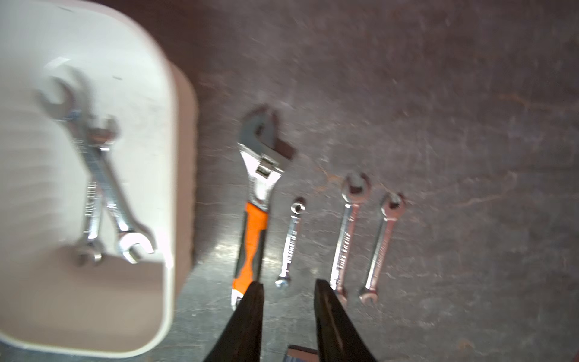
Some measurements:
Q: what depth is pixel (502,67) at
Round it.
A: 18 cm
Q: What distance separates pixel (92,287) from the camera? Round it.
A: 21 cm
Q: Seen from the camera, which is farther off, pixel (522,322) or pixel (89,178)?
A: Pixel (522,322)
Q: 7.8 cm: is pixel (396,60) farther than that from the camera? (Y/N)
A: Y
